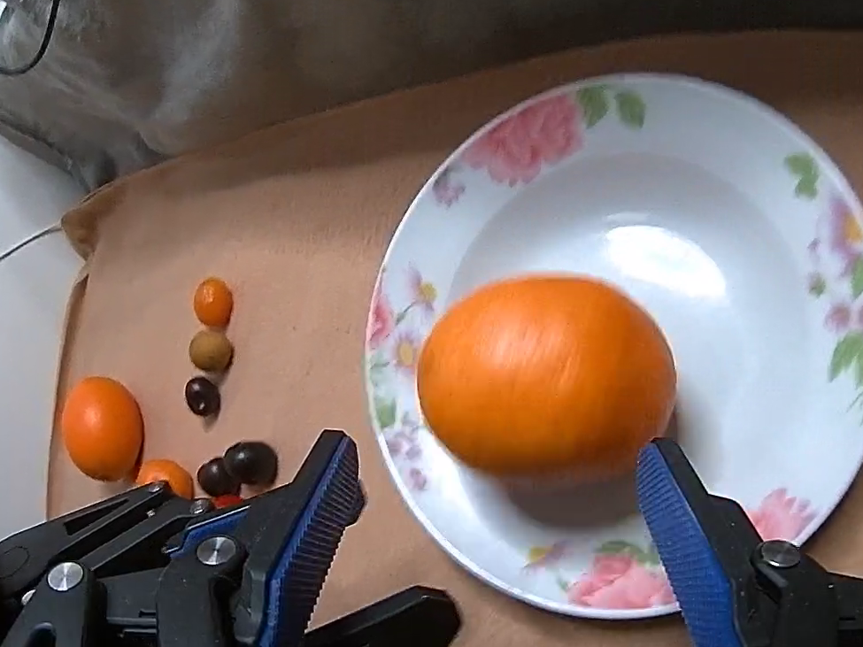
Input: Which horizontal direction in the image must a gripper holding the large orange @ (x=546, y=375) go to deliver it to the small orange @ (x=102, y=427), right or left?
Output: left
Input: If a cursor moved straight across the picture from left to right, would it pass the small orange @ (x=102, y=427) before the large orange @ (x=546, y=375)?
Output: yes
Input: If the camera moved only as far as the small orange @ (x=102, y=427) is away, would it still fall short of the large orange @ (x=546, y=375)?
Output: no
